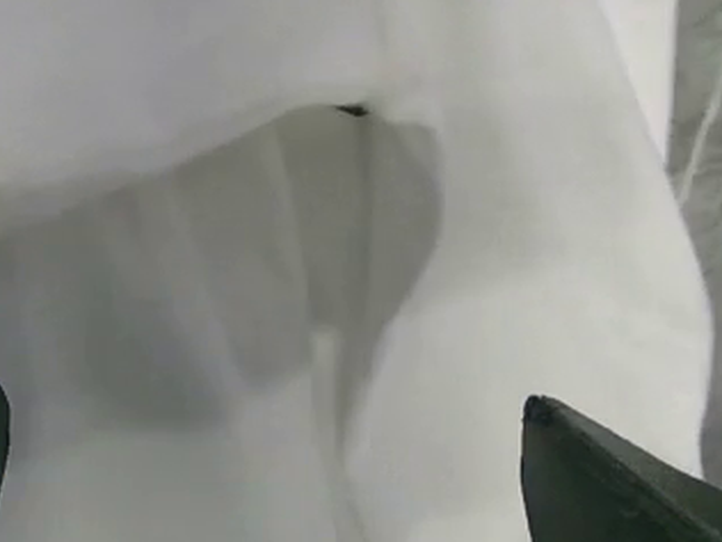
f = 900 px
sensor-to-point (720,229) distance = 261 mm
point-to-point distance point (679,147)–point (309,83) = 115 mm
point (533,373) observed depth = 218 mm
